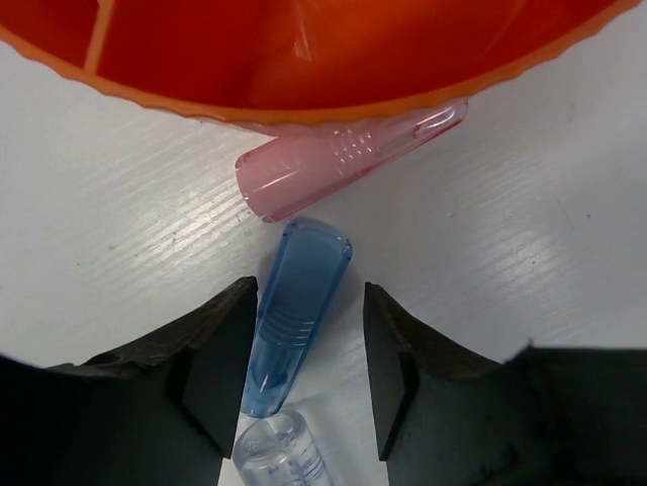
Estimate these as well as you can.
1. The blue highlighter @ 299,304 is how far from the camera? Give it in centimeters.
15.0cm
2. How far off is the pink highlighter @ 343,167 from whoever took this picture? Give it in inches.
5.4in
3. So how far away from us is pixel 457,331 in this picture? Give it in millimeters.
163mm
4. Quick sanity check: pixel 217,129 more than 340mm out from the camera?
no
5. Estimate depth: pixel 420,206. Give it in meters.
0.152m
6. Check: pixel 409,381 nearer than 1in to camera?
no
